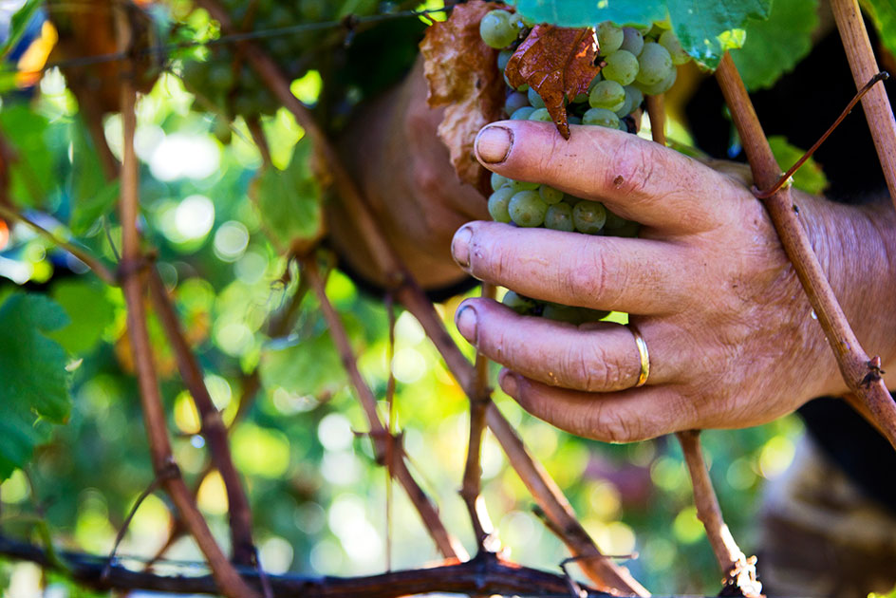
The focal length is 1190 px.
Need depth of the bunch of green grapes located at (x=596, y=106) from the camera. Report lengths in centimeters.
45.2
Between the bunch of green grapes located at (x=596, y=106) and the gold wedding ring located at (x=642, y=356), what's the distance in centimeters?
9.8
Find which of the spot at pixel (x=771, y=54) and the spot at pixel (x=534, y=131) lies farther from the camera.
spot at pixel (x=771, y=54)
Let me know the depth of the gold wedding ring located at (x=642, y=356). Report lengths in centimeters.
46.6
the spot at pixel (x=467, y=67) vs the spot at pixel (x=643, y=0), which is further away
spot at pixel (x=467, y=67)
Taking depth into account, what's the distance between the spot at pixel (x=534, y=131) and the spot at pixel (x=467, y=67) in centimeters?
6.8
